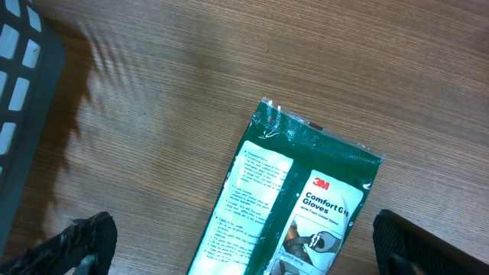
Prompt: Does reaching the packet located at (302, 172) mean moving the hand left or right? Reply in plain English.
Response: Right, I think.

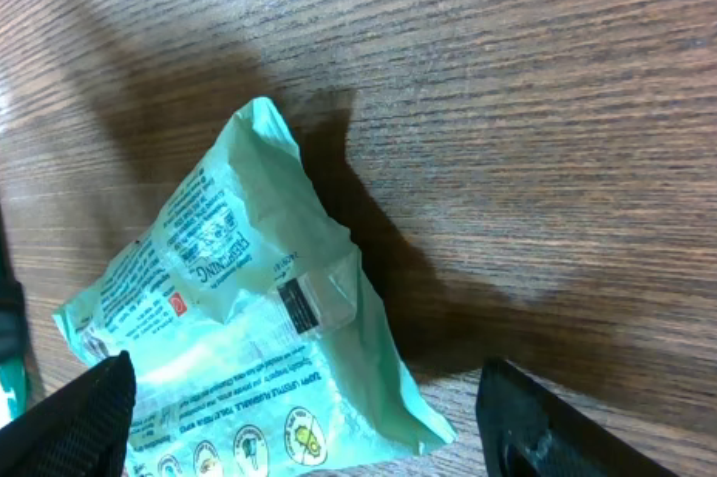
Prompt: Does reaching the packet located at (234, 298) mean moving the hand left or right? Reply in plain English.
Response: Left, I think.

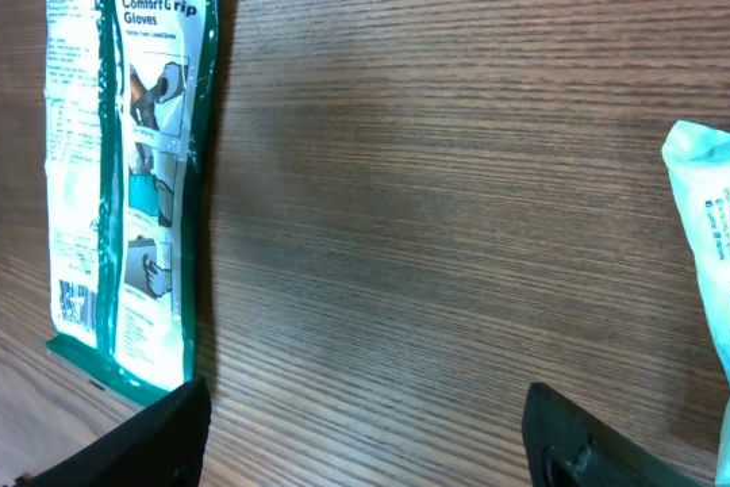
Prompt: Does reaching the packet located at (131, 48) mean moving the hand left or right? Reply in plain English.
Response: Left, I think.

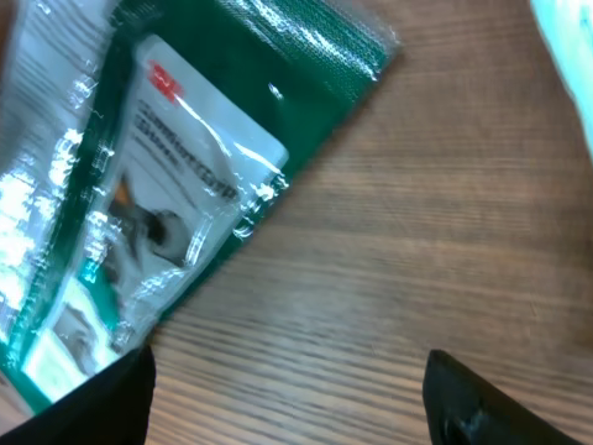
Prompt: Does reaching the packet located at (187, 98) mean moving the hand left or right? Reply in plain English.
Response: Left, I think.

